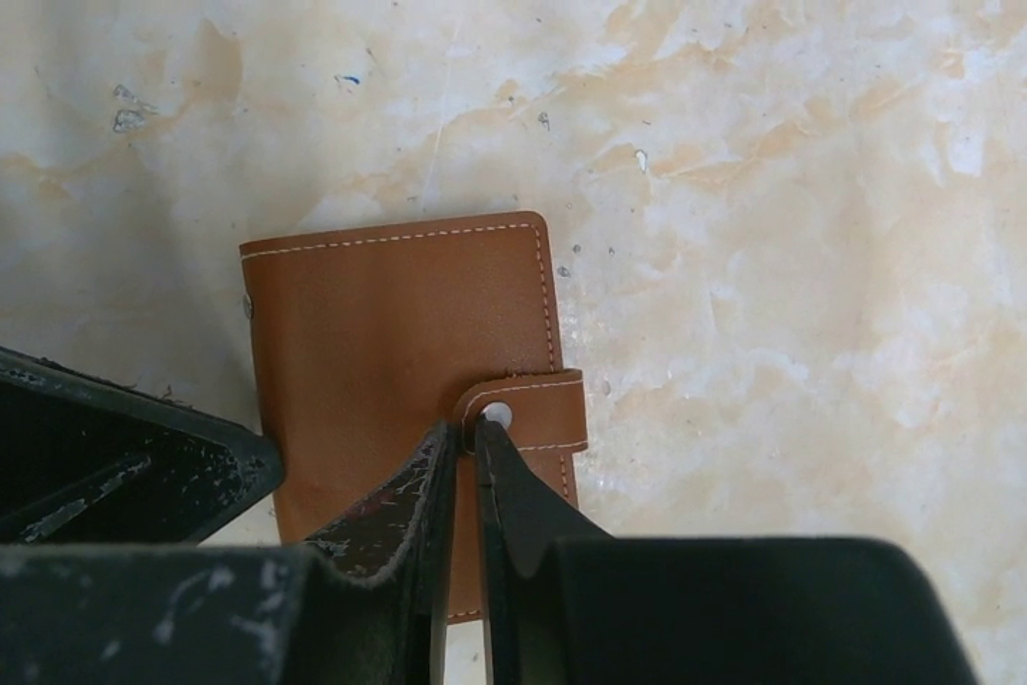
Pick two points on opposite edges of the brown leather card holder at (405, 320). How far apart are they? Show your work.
Real span ≈ 7.8 cm
Edge pixels: (259, 392), (559, 354)
Span in the image = √((559 - 259)² + (392 - 354)²) = 302 px
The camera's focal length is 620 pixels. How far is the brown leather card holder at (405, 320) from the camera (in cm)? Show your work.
Depth = focal length × real span / span in the image = 620 × 7.8 / 302 = 16.0 cm
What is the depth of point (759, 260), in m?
0.183
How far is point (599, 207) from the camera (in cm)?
17.6
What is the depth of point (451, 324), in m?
0.159
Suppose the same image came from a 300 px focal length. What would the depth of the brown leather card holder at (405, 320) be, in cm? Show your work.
Depth = focal length × real span / span in the image = 300 × 7.8 / 302 = 7.7 cm
